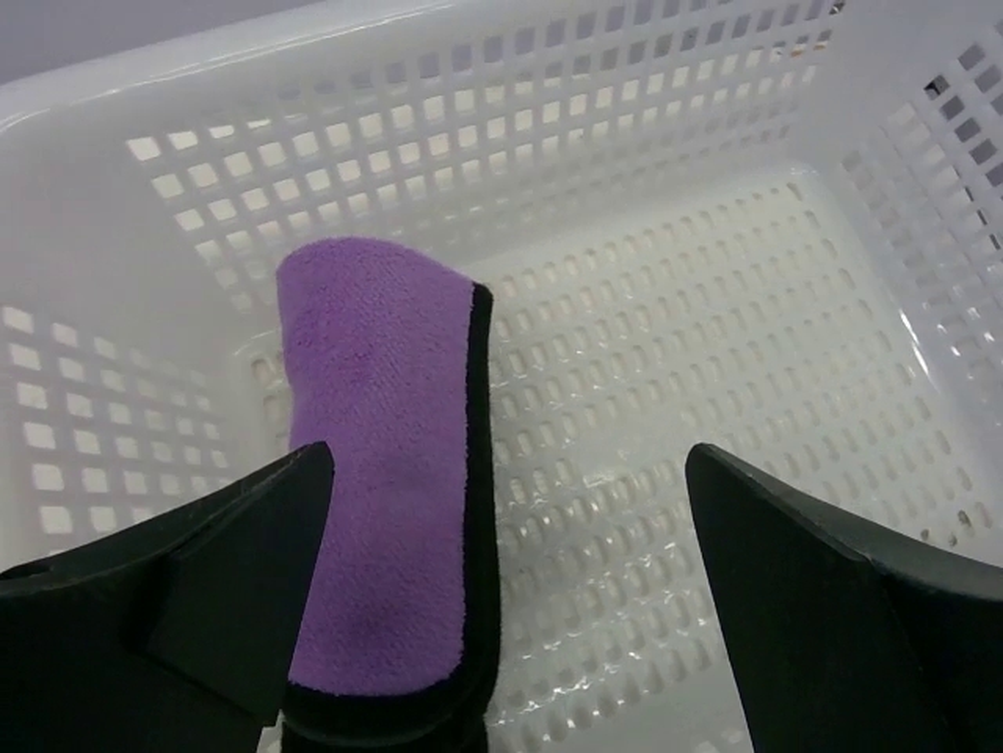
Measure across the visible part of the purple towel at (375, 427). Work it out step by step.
Physical size ≈ 13.2 cm
Edge pixels: (375, 240), (375, 695)
Size in the image = 695 - 240 = 455 px
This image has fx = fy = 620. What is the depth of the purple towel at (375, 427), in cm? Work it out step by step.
Depth = focal length * physical size / size in the image = 620 * 13.2 / 455 = 18.0 cm
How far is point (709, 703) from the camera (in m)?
0.221
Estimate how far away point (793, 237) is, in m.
0.277
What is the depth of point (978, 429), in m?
0.257
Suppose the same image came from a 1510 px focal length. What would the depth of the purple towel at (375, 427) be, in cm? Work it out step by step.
Depth = focal length * physical size / size in the image = 1510 * 13.2 / 455 = 43.8 cm
